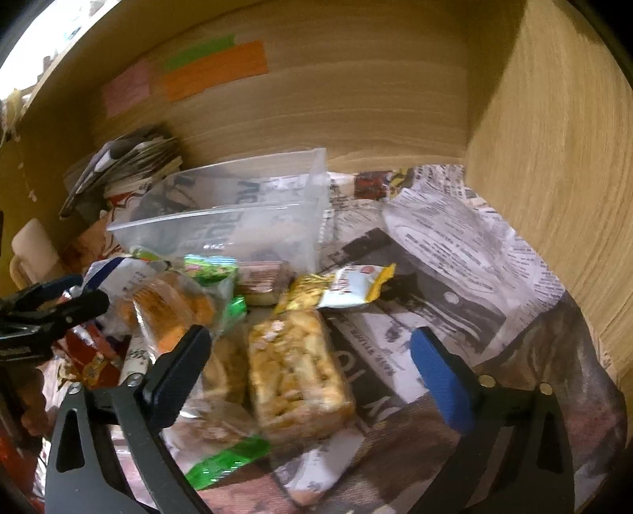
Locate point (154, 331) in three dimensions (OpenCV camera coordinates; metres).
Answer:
(-0.084, 0.037, 0.109)

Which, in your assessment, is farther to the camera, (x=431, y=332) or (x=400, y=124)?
(x=400, y=124)

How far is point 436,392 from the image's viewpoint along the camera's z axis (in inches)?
2.93

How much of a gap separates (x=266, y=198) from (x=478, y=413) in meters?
0.391

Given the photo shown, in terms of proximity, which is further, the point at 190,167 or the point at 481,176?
the point at 190,167

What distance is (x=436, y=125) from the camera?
308 millimetres

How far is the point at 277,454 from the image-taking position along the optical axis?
0.336 ft

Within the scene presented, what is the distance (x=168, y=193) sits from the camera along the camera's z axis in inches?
13.11

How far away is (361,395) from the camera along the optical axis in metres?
0.124

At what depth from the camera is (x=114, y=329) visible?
14.0cm

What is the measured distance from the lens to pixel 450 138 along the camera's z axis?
12.46 inches

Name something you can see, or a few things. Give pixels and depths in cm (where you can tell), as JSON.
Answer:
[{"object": "clear-wrapped golden snack block", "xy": [296, 371]}, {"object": "cream cylinder", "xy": [31, 245]}, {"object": "green packet", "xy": [209, 269], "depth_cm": 17.5}, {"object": "yellow packet", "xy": [340, 284], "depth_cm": 16.3}]

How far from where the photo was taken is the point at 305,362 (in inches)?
4.71

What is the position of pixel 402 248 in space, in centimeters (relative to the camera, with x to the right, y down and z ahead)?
(9.4, -1.5, 23.8)

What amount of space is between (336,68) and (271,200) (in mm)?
238

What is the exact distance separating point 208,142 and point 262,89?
5.44 inches

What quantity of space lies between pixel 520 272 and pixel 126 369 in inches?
14.05

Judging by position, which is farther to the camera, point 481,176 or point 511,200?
point 481,176
